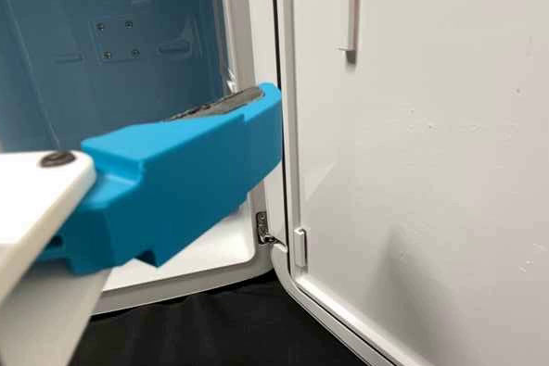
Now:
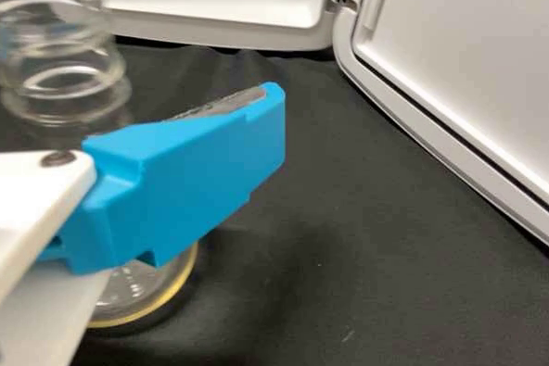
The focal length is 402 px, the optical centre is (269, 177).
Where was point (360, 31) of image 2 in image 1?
[295, 267]
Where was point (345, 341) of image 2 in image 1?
out of view
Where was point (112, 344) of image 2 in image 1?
out of view
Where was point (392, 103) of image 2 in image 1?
[344, 336]
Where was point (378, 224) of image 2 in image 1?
out of view
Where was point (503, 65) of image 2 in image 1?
[428, 320]
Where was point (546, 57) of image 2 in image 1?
[463, 322]
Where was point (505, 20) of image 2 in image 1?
[414, 283]
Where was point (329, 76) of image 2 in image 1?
[279, 303]
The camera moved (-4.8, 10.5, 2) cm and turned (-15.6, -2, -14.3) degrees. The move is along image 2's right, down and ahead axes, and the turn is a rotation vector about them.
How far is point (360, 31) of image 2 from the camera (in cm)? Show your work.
Same point in image 1: (295, 267)
Lens distortion: small
With the camera's turn undone = (295, 267) rotated by (15.6, 2, 14.3) degrees = (299, 163)
Disparity in y = 163 − 31 = 132 px
Pixels from centre = 163 − 177 = -14 px
Depth = (focal length × move down − pixels from centre × move ahead) / disparity = (402 × 10.5 − (-14) × 2) / 132 = (4221 − (-28)) / 132 = 4249 / 132 = 32.2 cm
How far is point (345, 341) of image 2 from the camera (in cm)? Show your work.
Same point in image 1: out of view, so can't triangulate
Depth ≈ 19.4 cm
